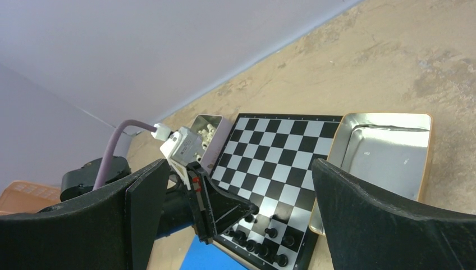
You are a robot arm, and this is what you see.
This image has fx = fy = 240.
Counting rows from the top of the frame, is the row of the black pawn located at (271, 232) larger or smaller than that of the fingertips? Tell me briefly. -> The row number is larger for the black pawn located at (271, 232).
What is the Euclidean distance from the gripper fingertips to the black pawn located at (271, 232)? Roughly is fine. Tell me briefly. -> Approximately 271 mm.
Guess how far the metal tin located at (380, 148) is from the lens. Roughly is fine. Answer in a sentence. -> The depth is 364 mm.
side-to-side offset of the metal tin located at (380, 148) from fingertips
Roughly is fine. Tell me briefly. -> 209 mm to the right.
